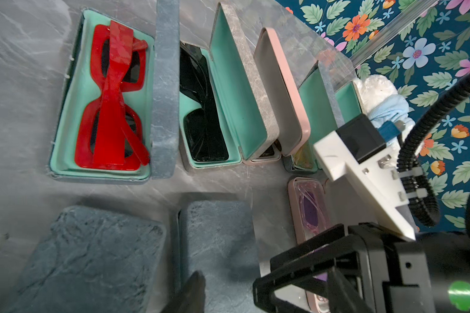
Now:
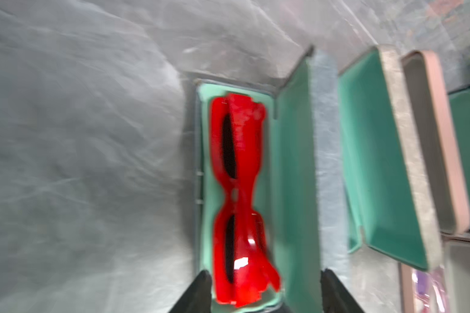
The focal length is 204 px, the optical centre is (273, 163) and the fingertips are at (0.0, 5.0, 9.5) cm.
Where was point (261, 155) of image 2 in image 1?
[143, 76]
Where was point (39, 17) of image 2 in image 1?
out of view
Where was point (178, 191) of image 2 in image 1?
[51, 79]
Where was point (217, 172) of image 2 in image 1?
[94, 75]
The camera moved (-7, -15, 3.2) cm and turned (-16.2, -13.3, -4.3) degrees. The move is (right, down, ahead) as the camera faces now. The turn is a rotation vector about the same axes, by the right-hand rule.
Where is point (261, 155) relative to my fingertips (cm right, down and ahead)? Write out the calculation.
In image 1: (143, 76)
Lens distortion: small
Without the rotation = (143, 76) rotated by (16.2, 13.3, 4.3) degrees = (195, 3)
Shift in y = 3 - 155 = -152 px
Pixels from centre = 3 - 163 = -160 px
Depth = (focal length * move down - pixels from centre * move ahead) / shift = (204 * (-15) - (-160) * 3.2) / (-152) = (-3060 - (-512)) / (-152) = -2548 / (-152) = 16.8 cm
Right of the camera = (x - centre x) * depth / focal length = (261 - 273) * 16.8 / 204 = -1.0 cm
Down from the camera = (y - centre y) * depth / focal length = (155 - 163) * 16.8 / 204 = -0.7 cm
Offset = (right, down, depth) - fingertips = (-1.0, -0.7, 16.8) - (0.0, 5.0, 9.5) = (-1.0, -5.7, 7.3) cm
Would the fingertips close on that exact spot? no
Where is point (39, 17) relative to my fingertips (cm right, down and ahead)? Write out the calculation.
In image 1: out of view, so can't triangulate
Estimated depth ~ 12.6 cm
Right of the camera ~ -14.6 cm
Down from the camera ~ -8.6 cm
Offset = (right, down, depth) - fingertips = (-14.6, -8.6, 12.6) - (0.0, 5.0, 9.5) = (-14.6, -13.6, 3.1) cm
Would the fingertips close on that exact spot? no
